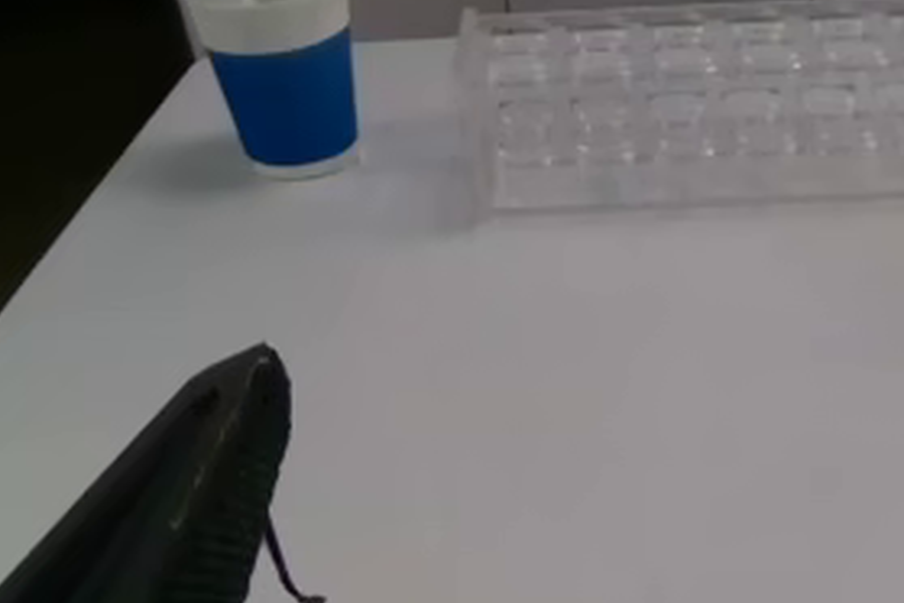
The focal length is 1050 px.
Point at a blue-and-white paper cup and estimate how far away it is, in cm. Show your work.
Location: (273, 40)
Opposite edges: (215, 70), (351, 63)
Apparent size = √((351 - 215)² + (70 - 63)²) = 136 px
Real size ≈ 6.4 cm
Distance from the camera = focal length × real size / apparent size = 1050 × 6.4 / 136 = 49.4 cm
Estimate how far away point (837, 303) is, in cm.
42.8
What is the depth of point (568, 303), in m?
0.438
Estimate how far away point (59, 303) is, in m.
0.459
